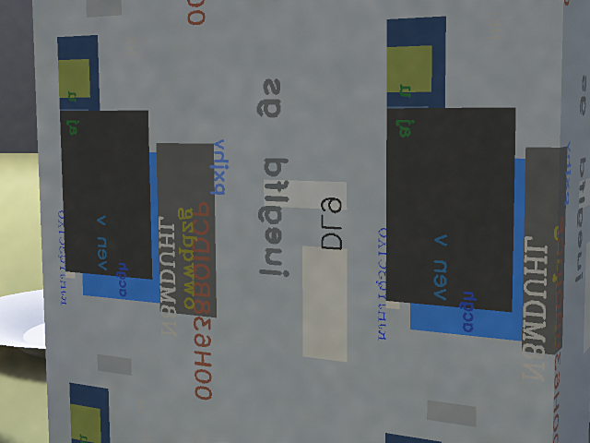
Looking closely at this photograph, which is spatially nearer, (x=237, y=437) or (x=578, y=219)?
(x=578, y=219)

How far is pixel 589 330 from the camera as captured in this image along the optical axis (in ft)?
1.067

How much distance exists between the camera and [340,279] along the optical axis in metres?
0.307

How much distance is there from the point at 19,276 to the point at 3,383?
1.037 ft

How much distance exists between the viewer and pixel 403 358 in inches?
11.81

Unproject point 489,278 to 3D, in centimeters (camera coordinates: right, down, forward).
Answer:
(5.8, 1.7, 28.4)

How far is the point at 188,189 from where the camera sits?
330 millimetres

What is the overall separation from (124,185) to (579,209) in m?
0.156

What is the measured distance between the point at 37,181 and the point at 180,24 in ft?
5.160

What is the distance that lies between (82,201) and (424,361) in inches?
5.53

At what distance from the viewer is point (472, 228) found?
285 millimetres

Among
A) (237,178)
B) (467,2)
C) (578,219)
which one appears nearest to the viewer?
(467,2)

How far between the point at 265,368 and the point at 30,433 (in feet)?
0.414

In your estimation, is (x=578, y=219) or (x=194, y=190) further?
(x=194, y=190)

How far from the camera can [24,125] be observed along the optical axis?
309.8cm

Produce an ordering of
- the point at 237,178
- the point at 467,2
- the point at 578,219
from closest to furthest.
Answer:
the point at 467,2 < the point at 578,219 < the point at 237,178

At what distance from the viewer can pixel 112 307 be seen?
35.1cm

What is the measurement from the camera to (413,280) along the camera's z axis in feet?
0.970

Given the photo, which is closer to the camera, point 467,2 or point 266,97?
point 467,2

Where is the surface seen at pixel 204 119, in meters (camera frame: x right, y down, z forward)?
(-0.031, -0.035, 0.325)

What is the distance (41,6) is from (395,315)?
0.568 ft

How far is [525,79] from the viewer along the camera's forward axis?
0.896 ft

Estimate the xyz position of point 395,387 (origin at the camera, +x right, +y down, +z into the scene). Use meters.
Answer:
(0.032, 0.052, 0.302)
